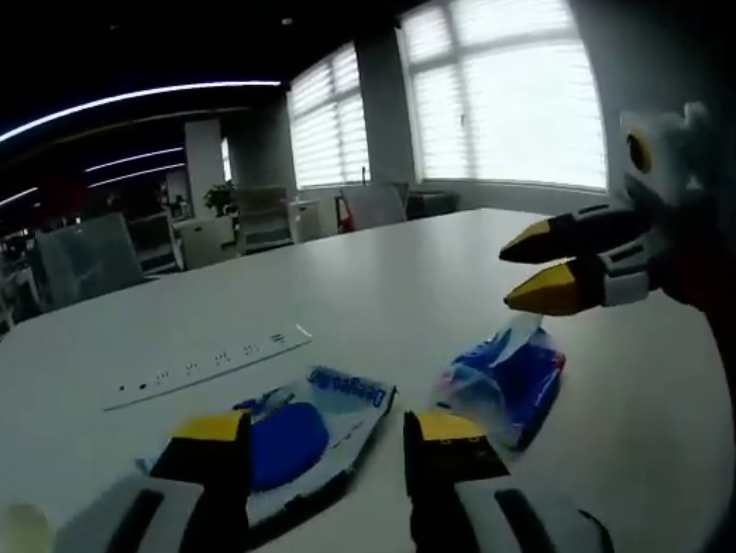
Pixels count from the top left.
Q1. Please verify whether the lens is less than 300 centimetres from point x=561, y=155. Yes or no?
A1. yes

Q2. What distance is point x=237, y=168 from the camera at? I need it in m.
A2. 5.255 metres

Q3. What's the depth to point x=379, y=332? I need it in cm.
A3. 40.1 centimetres

